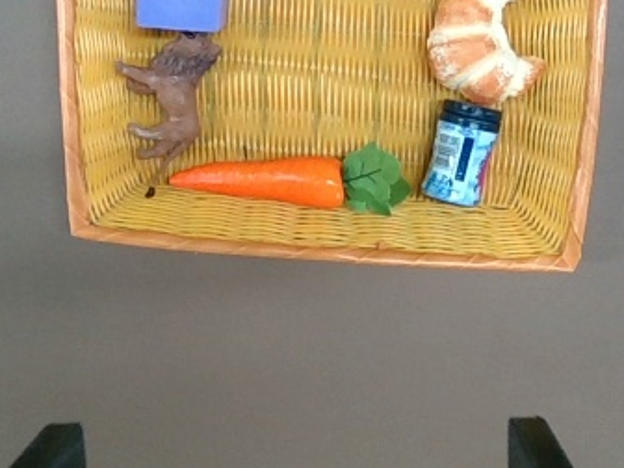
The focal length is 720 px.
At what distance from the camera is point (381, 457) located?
651 millimetres

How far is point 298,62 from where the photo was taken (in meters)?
0.567

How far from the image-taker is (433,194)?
1.827 ft

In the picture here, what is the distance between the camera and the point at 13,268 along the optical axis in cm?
61.9

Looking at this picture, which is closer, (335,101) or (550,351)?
(335,101)

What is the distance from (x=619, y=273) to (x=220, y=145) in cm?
35.2

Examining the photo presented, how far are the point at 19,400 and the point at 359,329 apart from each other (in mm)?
302

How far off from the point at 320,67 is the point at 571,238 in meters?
0.236

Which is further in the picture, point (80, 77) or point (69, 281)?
point (69, 281)

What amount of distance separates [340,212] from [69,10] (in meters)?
0.250

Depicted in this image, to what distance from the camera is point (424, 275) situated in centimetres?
60.8

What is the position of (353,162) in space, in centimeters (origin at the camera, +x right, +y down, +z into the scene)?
(3.3, -5.6, 56.0)

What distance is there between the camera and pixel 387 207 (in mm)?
565

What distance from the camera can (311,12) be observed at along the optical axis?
0.556 meters

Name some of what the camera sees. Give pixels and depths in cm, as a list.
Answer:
- yellow basket (585, 71): 51.1 cm

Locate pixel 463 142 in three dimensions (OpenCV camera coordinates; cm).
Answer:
(11.6, -7.0, 54.0)

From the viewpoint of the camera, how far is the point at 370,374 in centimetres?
63.2

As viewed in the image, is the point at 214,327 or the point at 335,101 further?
the point at 214,327
